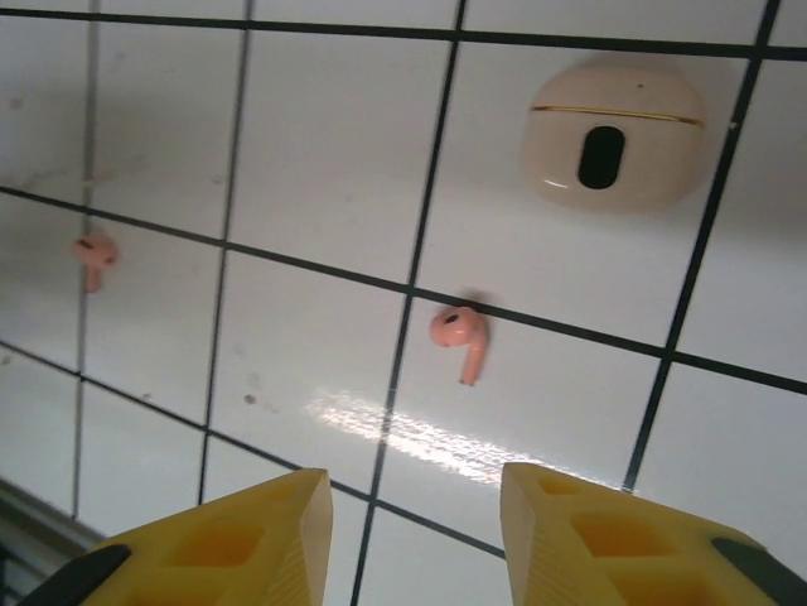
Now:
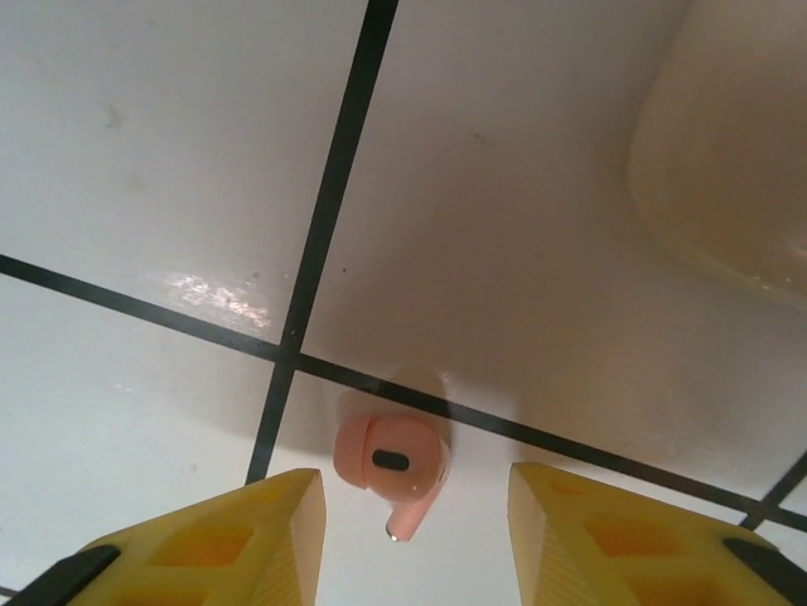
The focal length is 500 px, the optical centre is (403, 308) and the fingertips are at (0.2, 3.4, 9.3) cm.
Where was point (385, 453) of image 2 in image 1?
[450, 317]
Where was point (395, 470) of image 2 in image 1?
[453, 321]
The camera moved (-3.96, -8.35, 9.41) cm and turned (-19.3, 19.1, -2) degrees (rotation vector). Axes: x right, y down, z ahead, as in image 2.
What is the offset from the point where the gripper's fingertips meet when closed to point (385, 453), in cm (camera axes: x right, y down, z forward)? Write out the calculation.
Match in image 1: (450, 317)
Lens distortion: small
Without the rotation = (450, 317) rotated by (19.3, -19.1, 2) degrees = (280, 138)
Disparity in y = 138 - 453 = -315 px
Pixels from centre = 138 - 308 = -170 px
Depth = (focal length · move down - pixels from centre · move ahead) / disparity = (500 · (-8.35) - (-170) · 9.41) / (-315) = (-4175 - (-1599.7)) / (-315) = -2575.3 / (-315) = 8.2 cm
Right of the camera = (x - centre x) · depth / focal length = (385 - 403) · 8.2 / 500 = -0.3 cm
Down from the camera = (y - centre y) · depth / focal length = (453 - 308) · 8.2 / 500 = 2.4 cm
Offset = (right, down, depth) - fingertips = (-0.3, 2.4, 8.2) - (0.2, 3.4, 9.3) = (-0.5, -1.0, -1.1) cm
Between the fingers? maybe
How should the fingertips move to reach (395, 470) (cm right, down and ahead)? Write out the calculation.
Match in image 1: (453, 321)
Lens distortion: small
Without the rotation = (453, 321) rotated by (19.3, -19.1, 2) degrees = (283, 143)
Disparity in y = 143 - 470 = -327 px
Pixels from centre = 143 - 308 = -165 px
Depth = (focal length · move down - pixels from centre · move ahead) / disparity = (500 · (-8.35) - (-165) · 9.41) / (-327) = (-4175 - (-1552.65)) / (-327) = -2622.35 / (-327) = 8.0 cm
Right of the camera = (x - centre x) · depth / focal length = (395 - 403) · 8.0 / 500 = -0.1 cm
Down from the camera = (y - centre y) · depth / focal length = (470 - 308) · 8.0 / 500 = 2.6 cm
Offset = (right, down, depth) - fingertips = (-0.1, 2.6, 8.0) - (0.2, 3.4, 9.3) = (-0.3, -0.8, -1.3) cm
Between the fingers? maybe
